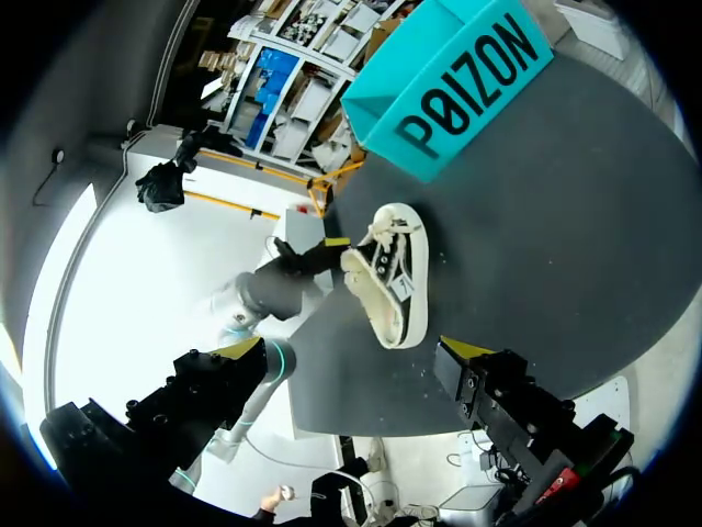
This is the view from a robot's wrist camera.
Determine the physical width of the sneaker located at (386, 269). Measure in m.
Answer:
Close to 0.136m.
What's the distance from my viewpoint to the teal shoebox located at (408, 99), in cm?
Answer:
The teal shoebox located at (408, 99) sits about 26.6cm away.
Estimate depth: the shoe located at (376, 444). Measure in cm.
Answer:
Estimated at 118.7cm.
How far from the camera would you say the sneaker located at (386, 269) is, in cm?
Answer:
I'd say 34.7cm.
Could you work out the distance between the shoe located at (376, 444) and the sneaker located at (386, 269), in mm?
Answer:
Around 1485mm.
